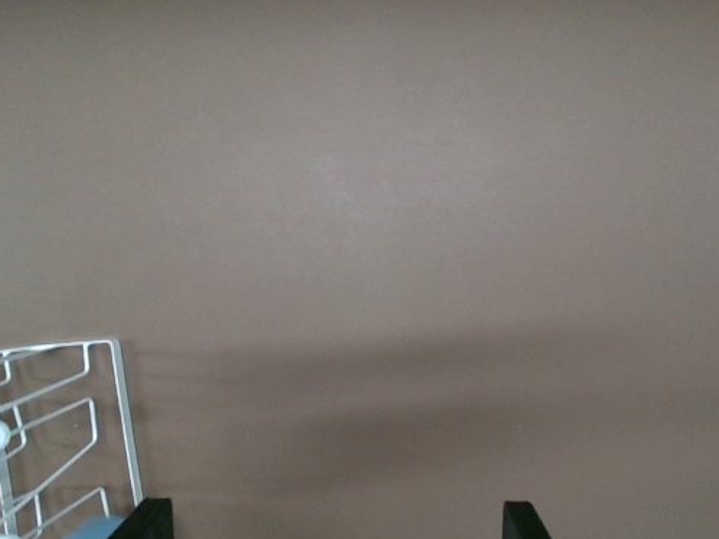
1. Straight-line distance, the spot at [411, 175] to the spot at [3, 267]? In m, please. Digits only.
0.388
2. Give a pixel on a rack, and its distance along the optical axis in m.
[5, 469], 0.533 meters
